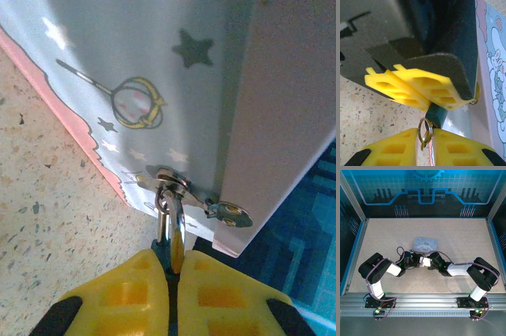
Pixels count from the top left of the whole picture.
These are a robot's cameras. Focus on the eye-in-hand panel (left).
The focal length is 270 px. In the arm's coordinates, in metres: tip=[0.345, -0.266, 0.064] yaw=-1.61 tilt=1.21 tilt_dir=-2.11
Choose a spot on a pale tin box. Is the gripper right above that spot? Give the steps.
Pale tin box: pixel (134, 84)
Going straight down, the gripper lands at: (50, 211)
Error right in the picture ≈ 0.016 m
Error up in the picture ≈ 0.060 m
Picture right, in the arm's axes = (cos(yaw), sin(yaw)) = (cos(-1.61), sin(-1.61)) = (-0.039, -0.999)
Picture up, in the arm's axes = (-sin(yaw), cos(yaw)) = (0.999, -0.039)
Move = error right · picture right + error up · picture up = 0.016 · (-0.039, -0.999) + 0.060 · (0.999, -0.039) = (0.059, -0.018) m
Target = tip + move = (0.345, -0.266) + (0.059, -0.018) = (0.404, -0.284) m
Length of the move = √(0.059² + (-0.018)²) = 0.062 m
Lined up (within 0.02 m)? 0.062 ≥ 0.02, so no
